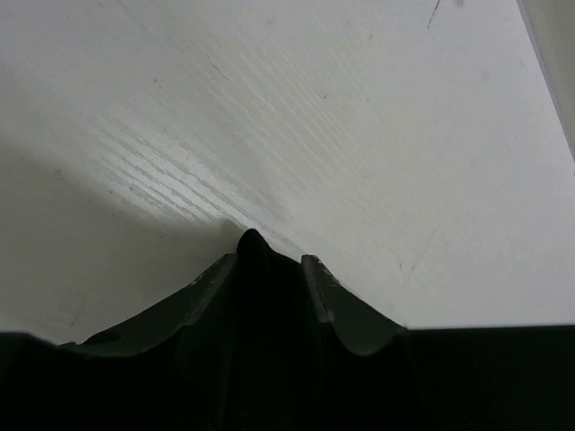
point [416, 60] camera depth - 20 centimetres
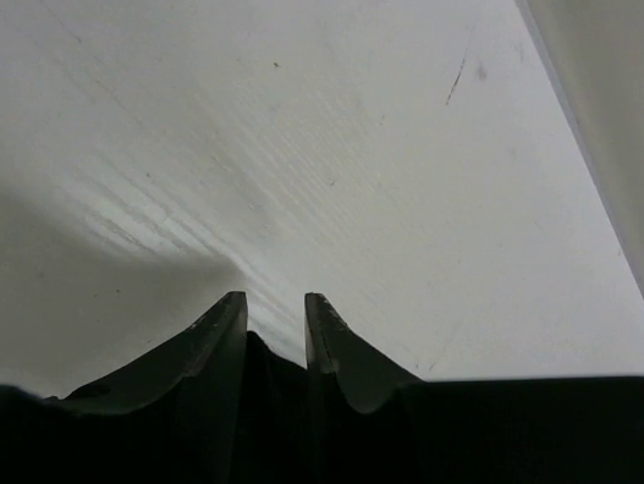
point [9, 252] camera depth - 12 centimetres
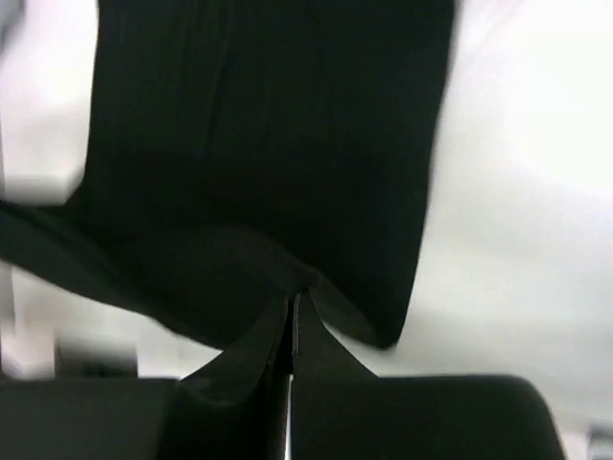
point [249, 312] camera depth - 34 centimetres
